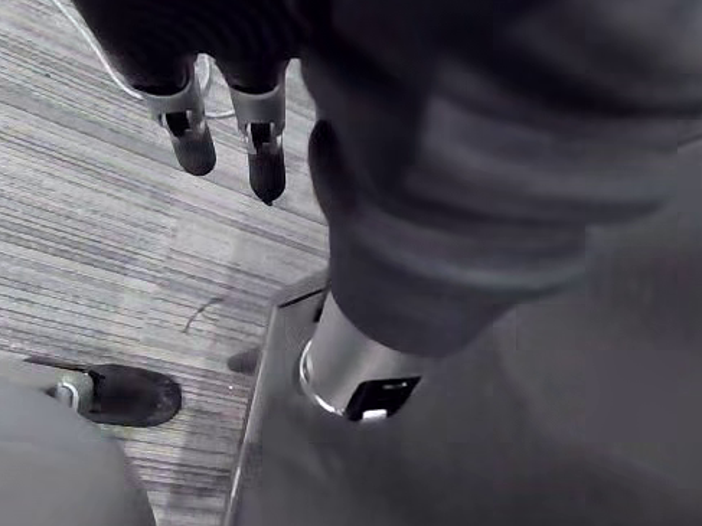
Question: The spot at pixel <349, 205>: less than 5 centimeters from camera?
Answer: no

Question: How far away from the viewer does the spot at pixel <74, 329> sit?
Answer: 50.0 centimeters

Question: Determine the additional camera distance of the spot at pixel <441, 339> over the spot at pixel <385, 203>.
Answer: 2.1 centimeters

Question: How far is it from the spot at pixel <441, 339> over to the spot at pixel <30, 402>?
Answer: 15.9 centimeters

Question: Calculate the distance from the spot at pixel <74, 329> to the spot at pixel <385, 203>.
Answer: 55.2 centimeters

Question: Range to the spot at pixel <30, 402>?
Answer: 15.8 centimeters

